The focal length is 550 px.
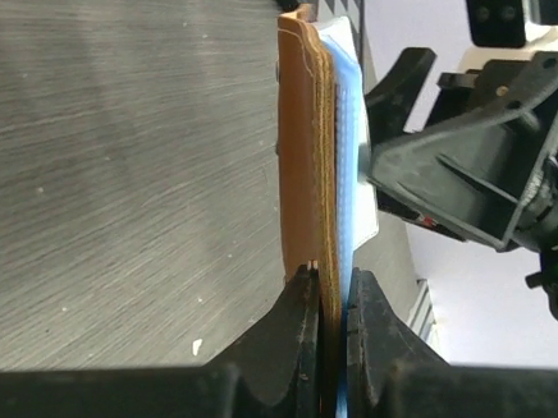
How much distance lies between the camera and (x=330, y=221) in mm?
104

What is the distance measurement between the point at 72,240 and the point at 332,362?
0.189 metres

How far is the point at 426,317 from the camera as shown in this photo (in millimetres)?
832

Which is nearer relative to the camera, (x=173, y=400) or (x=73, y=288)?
(x=173, y=400)

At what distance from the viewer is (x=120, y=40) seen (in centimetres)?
30.9

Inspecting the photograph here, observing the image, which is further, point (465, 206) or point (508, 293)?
point (508, 293)

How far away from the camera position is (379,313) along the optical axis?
10.2 cm

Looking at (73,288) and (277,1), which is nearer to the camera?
(73,288)

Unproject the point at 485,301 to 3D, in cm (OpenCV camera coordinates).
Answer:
(31.9, 14.2, 82.1)

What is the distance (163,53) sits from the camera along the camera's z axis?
0.339 meters

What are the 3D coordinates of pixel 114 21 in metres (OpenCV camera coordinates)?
(-0.087, -0.101, 0.306)

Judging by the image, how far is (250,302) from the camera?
1.275ft

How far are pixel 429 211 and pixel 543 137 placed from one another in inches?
2.72

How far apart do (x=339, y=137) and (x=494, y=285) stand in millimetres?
787

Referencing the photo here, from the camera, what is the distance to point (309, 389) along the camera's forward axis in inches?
3.46

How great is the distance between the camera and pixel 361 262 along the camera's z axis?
1.971 ft

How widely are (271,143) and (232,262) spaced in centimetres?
11.8

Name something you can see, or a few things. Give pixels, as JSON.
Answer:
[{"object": "brown leather", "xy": [301, 156]}]
